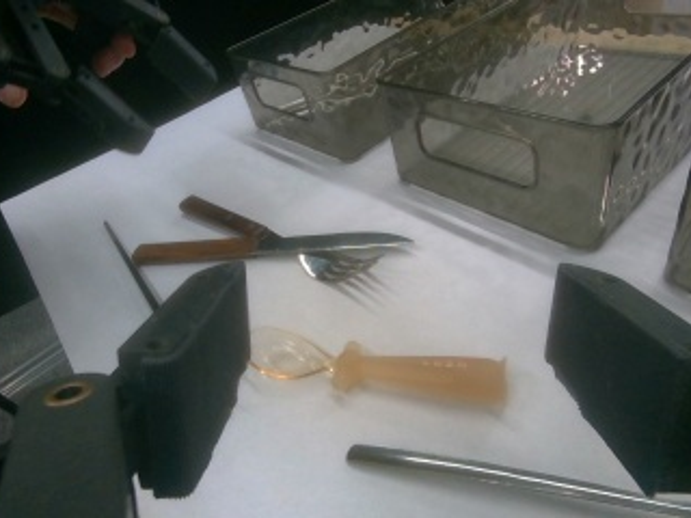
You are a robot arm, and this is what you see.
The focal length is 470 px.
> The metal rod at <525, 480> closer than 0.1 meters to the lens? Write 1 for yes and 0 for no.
0
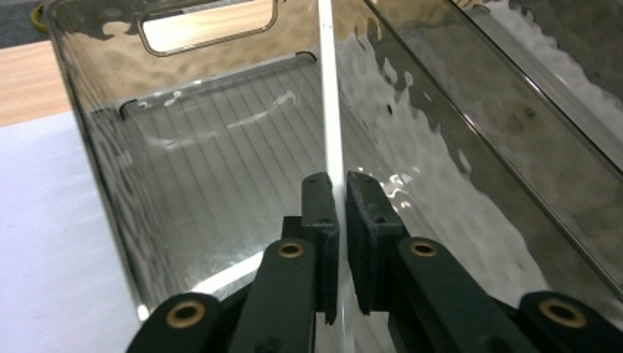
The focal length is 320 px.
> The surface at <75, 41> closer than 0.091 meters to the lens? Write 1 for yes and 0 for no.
0
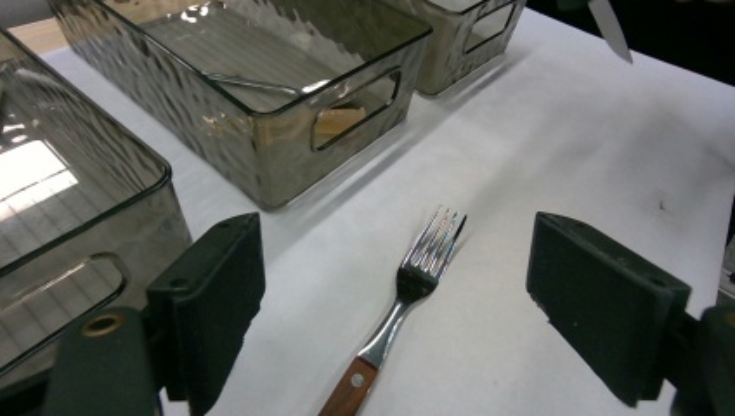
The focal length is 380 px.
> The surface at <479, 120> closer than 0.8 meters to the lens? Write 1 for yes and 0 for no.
1
